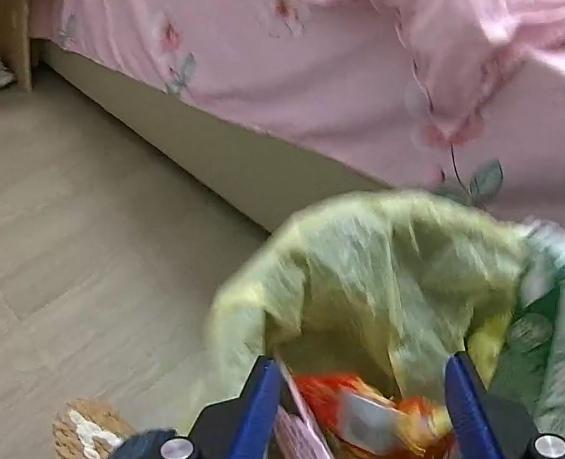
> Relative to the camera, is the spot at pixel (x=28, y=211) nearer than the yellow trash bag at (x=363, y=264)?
No.
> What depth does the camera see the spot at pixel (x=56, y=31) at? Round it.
113 cm.
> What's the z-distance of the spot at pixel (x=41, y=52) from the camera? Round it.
127 cm.
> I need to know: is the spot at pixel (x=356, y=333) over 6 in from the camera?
Yes.
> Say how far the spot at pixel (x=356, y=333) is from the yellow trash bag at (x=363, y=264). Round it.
4 cm.
